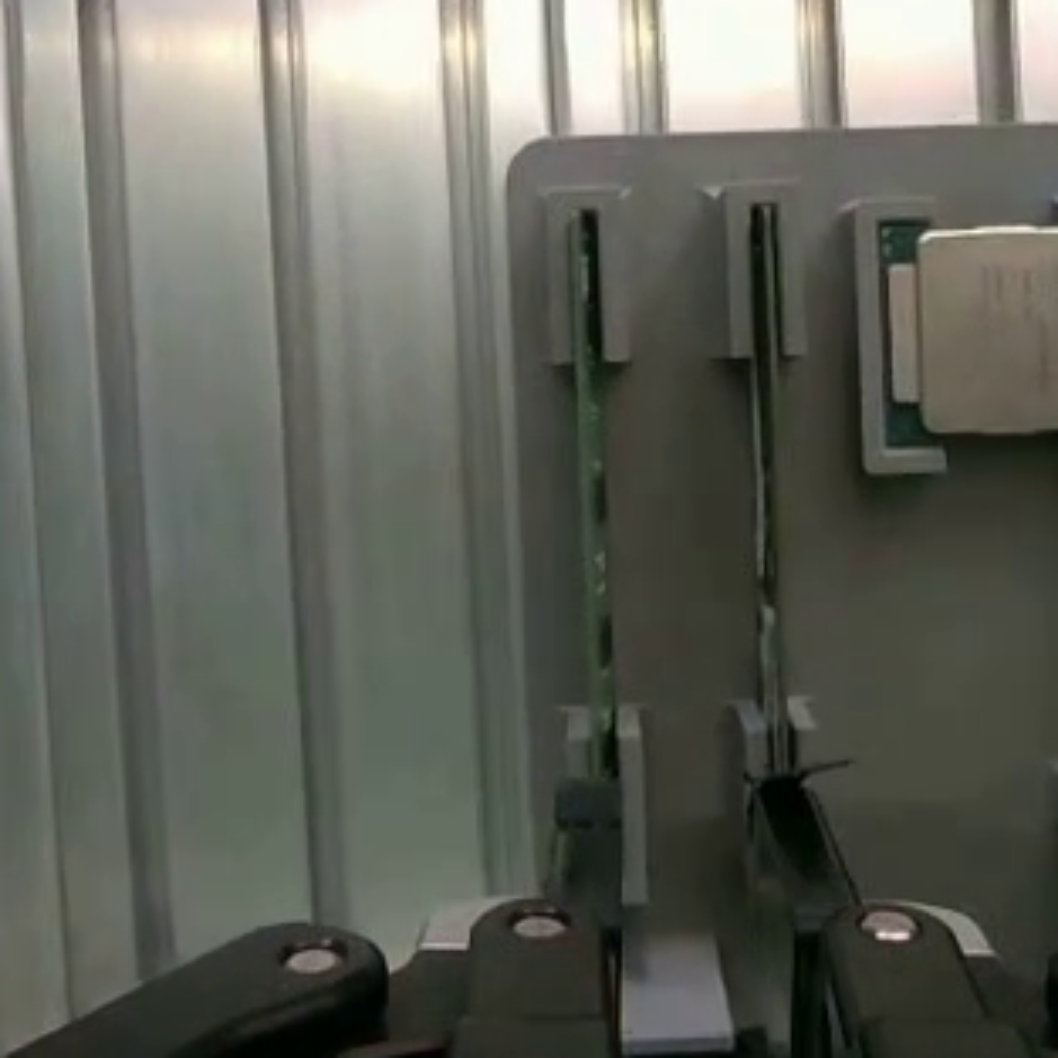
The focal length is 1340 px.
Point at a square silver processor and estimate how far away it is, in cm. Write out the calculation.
Pixel: (1005, 292)
Endpoints: (1007, 228), (1007, 434)
Size in pixels = 434 - 228 = 206 px
Real size ≈ 4.3 cm
Distance from the camera = focal length * real size / size in pixels = 1340 * 4.3 / 206 = 28.0 cm
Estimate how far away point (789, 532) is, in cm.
29.1
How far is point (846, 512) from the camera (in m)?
0.291
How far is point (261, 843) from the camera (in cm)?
29.6
